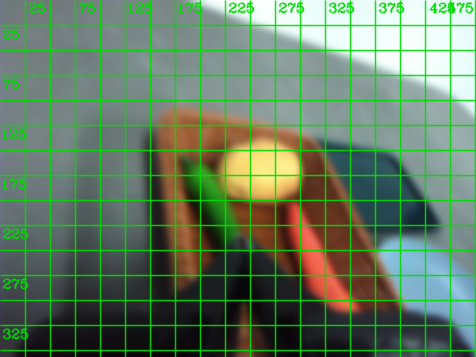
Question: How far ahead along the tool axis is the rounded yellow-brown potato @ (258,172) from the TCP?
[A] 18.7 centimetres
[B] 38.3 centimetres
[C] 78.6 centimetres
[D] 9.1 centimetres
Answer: [A] 18.7 centimetres

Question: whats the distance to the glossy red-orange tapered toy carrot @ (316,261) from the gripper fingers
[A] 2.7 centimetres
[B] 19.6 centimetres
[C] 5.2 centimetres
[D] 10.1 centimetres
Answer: [B] 19.6 centimetres

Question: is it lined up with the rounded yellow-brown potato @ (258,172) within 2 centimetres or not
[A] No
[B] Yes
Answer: [A] No

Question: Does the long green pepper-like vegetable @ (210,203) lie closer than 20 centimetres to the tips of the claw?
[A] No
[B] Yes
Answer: [B] Yes

